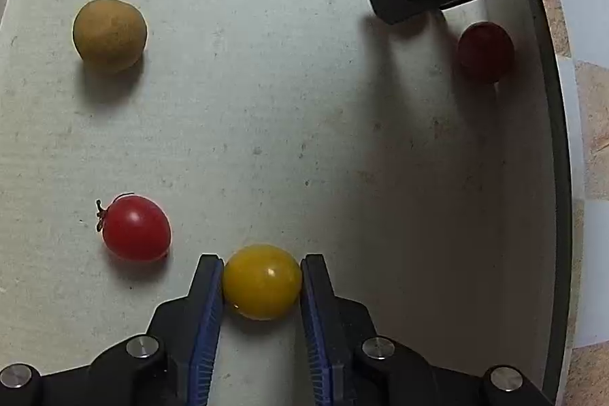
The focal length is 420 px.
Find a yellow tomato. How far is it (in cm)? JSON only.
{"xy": [262, 291], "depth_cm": 10.6}
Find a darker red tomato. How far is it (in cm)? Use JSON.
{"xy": [485, 49], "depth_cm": 12.9}
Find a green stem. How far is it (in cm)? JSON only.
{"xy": [101, 215], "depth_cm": 11.6}
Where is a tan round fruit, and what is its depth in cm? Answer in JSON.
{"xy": [109, 34], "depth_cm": 11.7}
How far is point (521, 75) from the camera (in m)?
0.131
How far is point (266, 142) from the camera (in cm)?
13.5
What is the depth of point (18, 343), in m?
0.120
